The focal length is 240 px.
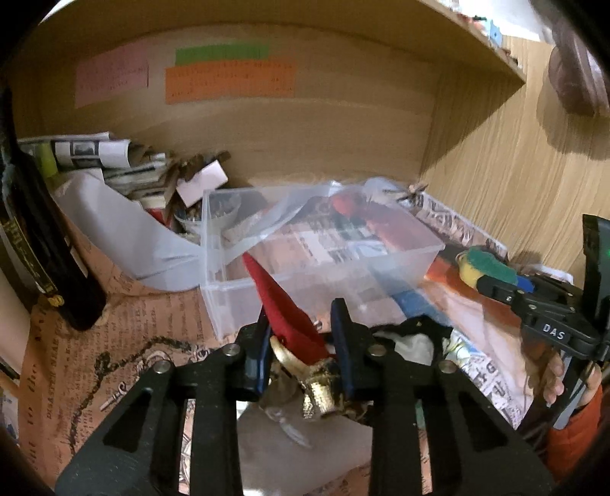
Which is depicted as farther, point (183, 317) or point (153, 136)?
point (153, 136)

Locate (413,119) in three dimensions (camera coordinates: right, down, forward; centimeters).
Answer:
(23.1, -27.0, 40.7)

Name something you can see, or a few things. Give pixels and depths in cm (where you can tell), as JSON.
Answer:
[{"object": "black strap", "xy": [419, 327], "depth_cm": 16.9}, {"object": "red felt pouch", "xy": [284, 305]}, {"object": "clear plastic box", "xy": [305, 260]}, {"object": "sponge", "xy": [483, 267], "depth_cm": 17.4}]

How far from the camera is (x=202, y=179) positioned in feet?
0.969

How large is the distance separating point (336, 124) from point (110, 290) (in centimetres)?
43.6

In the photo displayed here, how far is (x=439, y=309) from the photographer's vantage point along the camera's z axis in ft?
0.813

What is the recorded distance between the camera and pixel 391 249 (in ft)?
1.101

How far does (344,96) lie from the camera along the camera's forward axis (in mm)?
348

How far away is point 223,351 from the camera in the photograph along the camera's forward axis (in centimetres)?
7.8

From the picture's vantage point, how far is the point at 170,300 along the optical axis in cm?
22.9

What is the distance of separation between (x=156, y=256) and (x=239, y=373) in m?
0.254

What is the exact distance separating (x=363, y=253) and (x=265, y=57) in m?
0.341

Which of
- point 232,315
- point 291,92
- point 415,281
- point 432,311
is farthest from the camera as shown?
point 291,92

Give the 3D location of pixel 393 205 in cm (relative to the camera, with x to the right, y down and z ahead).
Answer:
(12.7, -6.0, 31.6)

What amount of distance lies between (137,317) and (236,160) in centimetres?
28.5

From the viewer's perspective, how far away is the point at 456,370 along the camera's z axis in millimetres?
61

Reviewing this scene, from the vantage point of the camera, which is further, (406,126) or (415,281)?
(406,126)

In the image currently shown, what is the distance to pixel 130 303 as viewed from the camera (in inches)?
8.31
